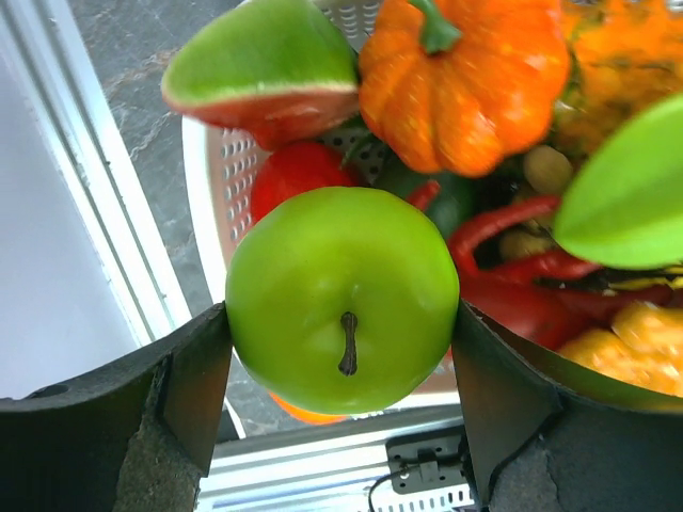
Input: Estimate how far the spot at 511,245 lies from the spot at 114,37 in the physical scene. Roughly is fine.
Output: 0.27 metres
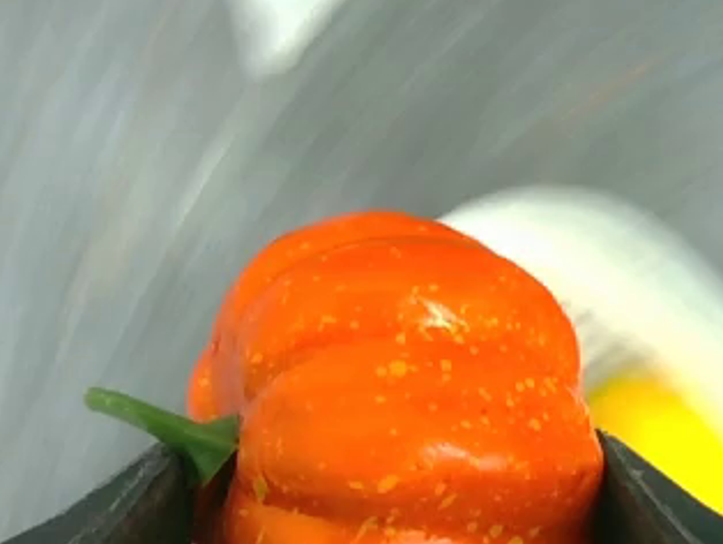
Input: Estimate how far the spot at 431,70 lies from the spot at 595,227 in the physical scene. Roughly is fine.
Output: 0.11 metres
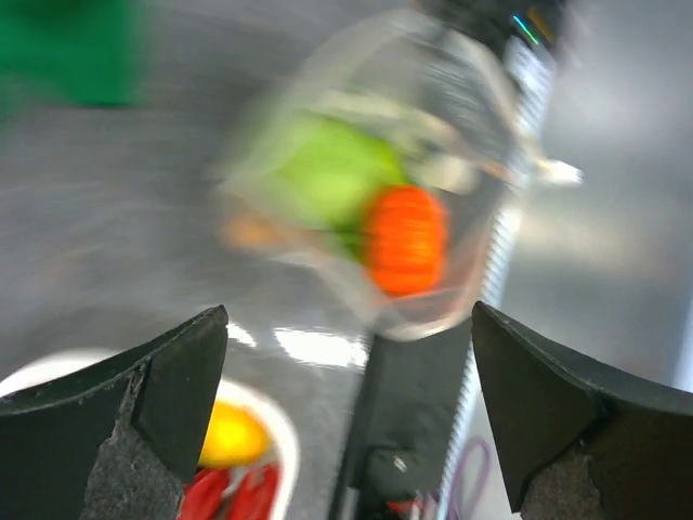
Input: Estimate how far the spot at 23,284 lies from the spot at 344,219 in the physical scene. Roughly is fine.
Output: 0.29 metres
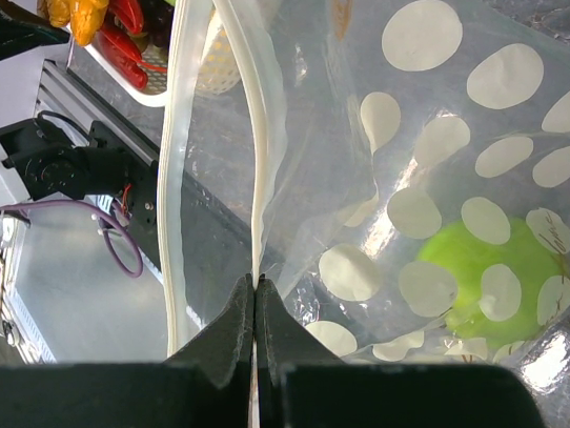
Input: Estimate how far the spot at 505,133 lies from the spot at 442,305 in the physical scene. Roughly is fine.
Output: 0.13 metres
